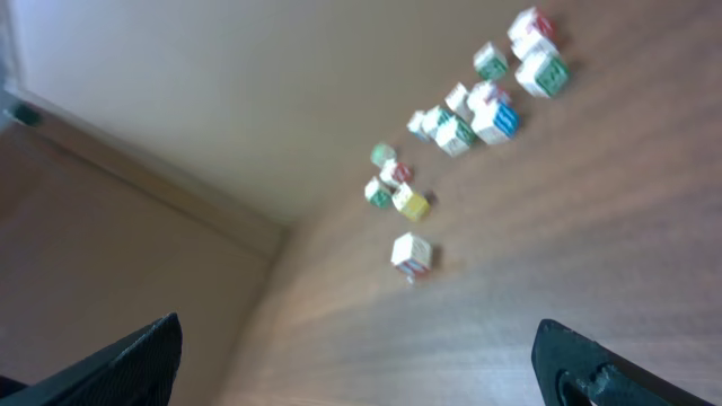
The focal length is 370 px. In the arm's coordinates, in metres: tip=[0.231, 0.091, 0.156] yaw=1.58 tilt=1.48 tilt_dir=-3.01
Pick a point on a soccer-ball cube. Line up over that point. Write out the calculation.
Soccer-ball cube: pixel (412, 248)
Spot straight below the gripper: below the picture
Error right in the picture ≈ -0.104 m
Error up in the picture ≈ 0.235 m
Picture right, in the arm's axes = (cos(yaw), sin(yaw)) = (cos(1.58), sin(1.58)) = (-0.009, 1.000)
Picture up, in the arm's axes = (-sin(yaw), cos(yaw)) = (-1.000, -0.009)
Move = error right × picture right + error up × picture up = -0.104 × (-0.009, 1.000) + 0.235 × (-1.000, -0.009) = (-0.234, -0.106) m
Goal = tip + move = (0.231, 0.091) + (-0.234, -0.106) = (-0.003, -0.015) m
Distance to move = √((-0.234)² + (-0.106)²) = 0.257 m
Already lined up (within 0.02 m)? 0.257 ≥ 0.02, so no
